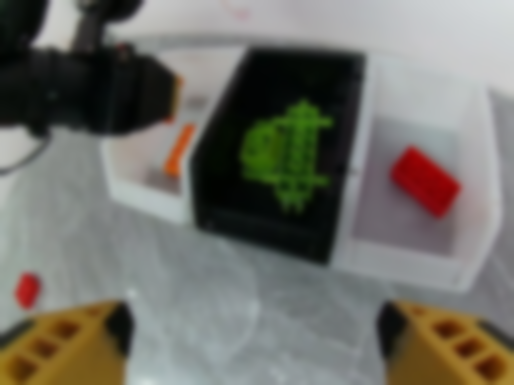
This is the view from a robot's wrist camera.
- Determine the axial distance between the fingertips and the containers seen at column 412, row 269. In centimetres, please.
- 7.3cm
